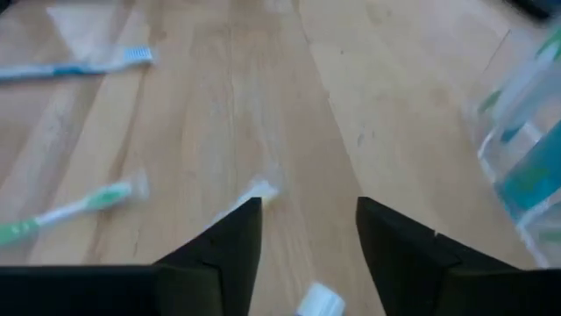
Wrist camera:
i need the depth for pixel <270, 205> About 21.0 centimeters
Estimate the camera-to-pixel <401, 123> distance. About 26.0 centimeters
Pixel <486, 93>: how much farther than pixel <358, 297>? About 11.5 centimeters
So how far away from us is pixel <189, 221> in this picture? About 20.2 centimeters
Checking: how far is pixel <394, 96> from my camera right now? About 28.4 centimeters
